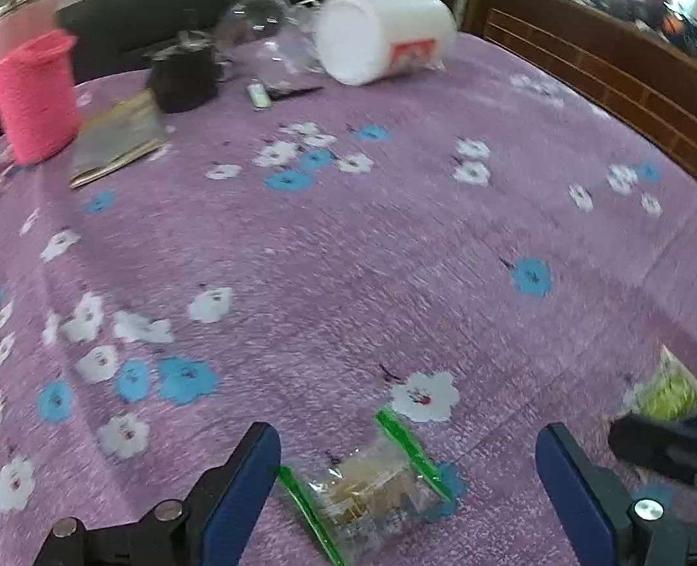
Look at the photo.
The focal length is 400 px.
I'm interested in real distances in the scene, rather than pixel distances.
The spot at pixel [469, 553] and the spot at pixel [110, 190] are 28.4 cm apart.
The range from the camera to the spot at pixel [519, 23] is 88.3 cm.
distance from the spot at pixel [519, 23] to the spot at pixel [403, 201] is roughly 105.6 cm
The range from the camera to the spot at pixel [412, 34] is 28.9 cm.
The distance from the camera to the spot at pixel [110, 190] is 23.2 cm.
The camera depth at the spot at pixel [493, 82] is 34.9 cm.
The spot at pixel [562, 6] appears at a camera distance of 72.5 cm.
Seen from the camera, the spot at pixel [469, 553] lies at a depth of 10.6 cm.
